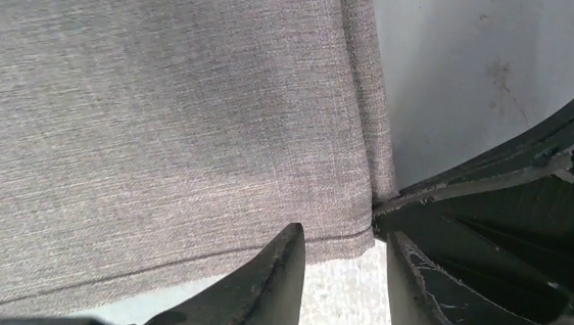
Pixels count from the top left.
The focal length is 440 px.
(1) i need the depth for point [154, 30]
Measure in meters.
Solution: 0.154 meters or so.
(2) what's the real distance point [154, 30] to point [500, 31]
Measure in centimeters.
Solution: About 12.5 centimeters.
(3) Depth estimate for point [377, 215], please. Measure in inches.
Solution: It's about 6.8 inches away.
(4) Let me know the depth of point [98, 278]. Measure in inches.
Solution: That's 7.4 inches.
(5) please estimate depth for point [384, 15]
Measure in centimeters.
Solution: Maybe 15.7 centimeters.
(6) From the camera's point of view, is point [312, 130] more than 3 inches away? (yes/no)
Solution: yes
